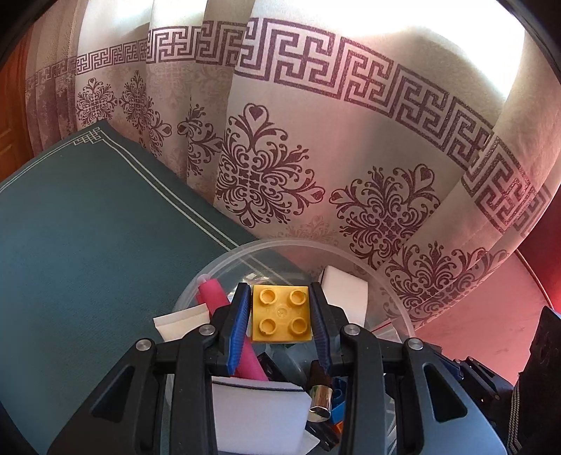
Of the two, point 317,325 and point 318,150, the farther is point 318,150.
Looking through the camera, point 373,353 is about 61 mm away.
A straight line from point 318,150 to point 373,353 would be 155 mm long.
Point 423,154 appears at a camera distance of 142 mm.
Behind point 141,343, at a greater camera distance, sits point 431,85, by 41 mm.
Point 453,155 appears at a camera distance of 121 mm.
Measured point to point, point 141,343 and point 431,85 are 240 mm apart.
